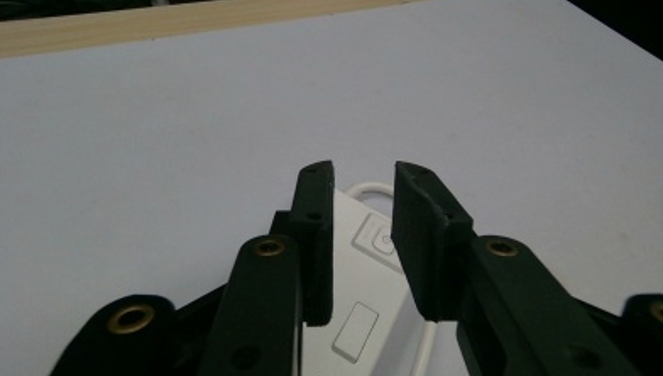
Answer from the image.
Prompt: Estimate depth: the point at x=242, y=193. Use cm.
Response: Roughly 26.7 centimetres.

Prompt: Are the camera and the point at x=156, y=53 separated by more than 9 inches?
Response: Yes.

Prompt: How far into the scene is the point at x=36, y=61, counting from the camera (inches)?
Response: Roughly 12.7 inches.

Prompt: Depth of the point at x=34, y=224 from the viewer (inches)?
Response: Roughly 9.2 inches.

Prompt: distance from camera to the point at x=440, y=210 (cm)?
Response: Roughly 8.3 centimetres.

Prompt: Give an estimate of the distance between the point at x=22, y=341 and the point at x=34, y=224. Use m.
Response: Roughly 0.074 metres.

